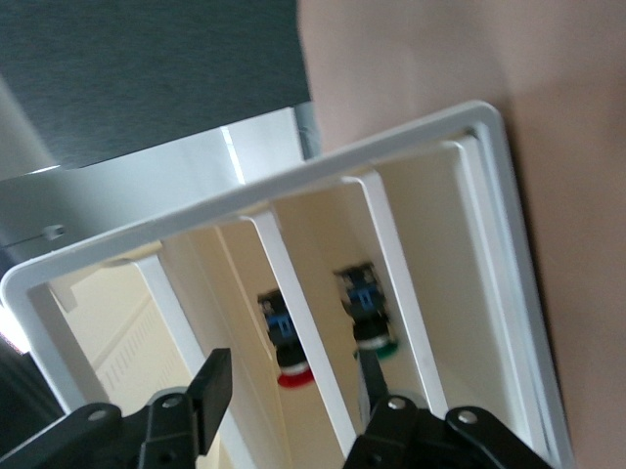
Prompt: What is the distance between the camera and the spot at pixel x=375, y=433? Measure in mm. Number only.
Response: 95

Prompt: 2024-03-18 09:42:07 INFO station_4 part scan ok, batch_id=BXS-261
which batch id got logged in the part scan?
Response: the logged batch id is BXS-261.

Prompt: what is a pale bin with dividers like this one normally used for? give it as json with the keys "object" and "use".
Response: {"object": "divided bin", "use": "storing and sorting small parts"}

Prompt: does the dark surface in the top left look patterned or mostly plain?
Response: it looks mostly plain, with a fine, slightly grainy texture.

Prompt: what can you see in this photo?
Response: there's a pale divided bin, two dark push-button-like parts with colored ends, and black gripper fingers along the bottom.

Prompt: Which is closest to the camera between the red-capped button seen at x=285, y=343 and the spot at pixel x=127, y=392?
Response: spot at pixel x=127, y=392

